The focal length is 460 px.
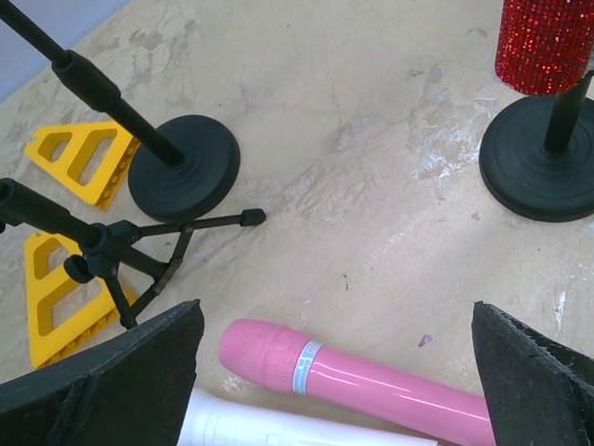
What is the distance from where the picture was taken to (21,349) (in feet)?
1.44

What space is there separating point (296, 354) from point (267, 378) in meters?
0.03

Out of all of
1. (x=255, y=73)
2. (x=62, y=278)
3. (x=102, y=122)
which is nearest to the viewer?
(x=62, y=278)

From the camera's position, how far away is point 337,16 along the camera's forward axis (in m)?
0.47

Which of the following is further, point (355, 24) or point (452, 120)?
point (355, 24)

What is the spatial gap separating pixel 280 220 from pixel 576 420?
0.34 metres

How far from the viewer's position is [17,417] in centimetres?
7.3

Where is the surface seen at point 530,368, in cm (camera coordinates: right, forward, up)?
(5.0, 9.1, -3.1)

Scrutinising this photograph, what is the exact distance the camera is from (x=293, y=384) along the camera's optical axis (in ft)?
1.00

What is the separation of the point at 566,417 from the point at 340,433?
0.780 feet

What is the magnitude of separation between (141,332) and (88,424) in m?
0.03

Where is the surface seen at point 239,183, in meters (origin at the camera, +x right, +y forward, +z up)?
(-0.050, 0.431, 0.036)

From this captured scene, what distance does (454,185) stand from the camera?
358 mm

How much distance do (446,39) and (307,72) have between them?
0.448ft

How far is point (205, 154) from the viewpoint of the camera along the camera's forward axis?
0.43 m

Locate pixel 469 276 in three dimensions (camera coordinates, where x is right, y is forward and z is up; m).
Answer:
(0.128, 0.326, -0.040)

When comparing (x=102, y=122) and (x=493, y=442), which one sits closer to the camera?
(x=493, y=442)

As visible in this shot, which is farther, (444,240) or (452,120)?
(452,120)

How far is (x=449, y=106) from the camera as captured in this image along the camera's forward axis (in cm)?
38.8

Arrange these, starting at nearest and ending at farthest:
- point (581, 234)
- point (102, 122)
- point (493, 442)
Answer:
point (493, 442) < point (581, 234) < point (102, 122)

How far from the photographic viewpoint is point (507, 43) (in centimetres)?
17.9

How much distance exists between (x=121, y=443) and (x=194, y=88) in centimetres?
44.5

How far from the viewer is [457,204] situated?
0.35 meters
